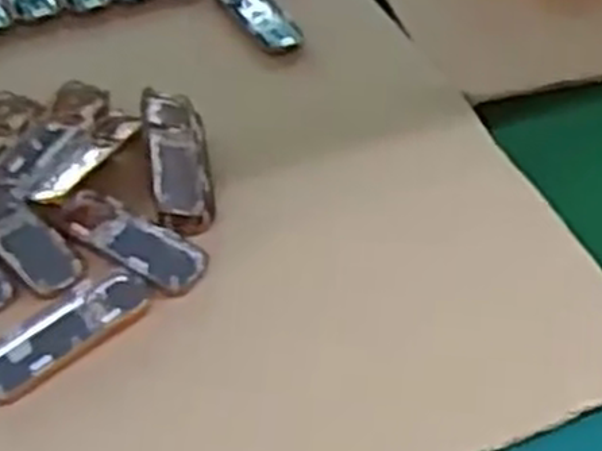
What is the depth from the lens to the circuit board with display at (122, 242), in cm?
49.6
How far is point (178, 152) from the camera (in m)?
0.518
